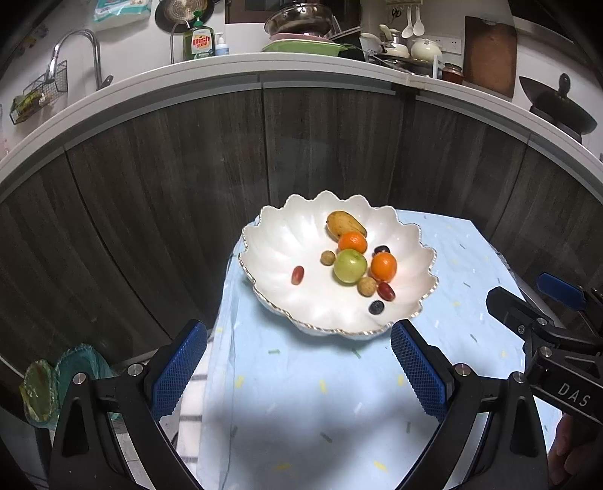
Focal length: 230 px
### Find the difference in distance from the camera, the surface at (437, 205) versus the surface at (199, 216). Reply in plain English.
That's about 12.4 cm.

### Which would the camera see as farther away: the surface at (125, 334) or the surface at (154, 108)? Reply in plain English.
The surface at (125, 334) is further away.

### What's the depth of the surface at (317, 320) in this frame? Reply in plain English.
Around 28.7 cm.

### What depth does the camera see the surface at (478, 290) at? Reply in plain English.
That's 32.3 cm.

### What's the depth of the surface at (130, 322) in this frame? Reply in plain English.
Approximately 50.9 cm.

